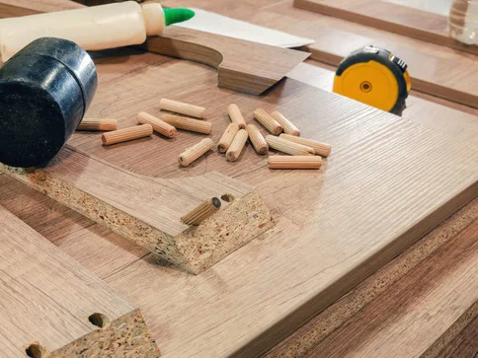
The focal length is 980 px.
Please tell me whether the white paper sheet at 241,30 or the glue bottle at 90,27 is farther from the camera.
The white paper sheet
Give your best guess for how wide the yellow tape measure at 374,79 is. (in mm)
65 mm
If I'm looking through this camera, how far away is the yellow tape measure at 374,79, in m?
0.849 m
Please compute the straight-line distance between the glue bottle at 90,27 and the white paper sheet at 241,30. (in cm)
19.6 cm
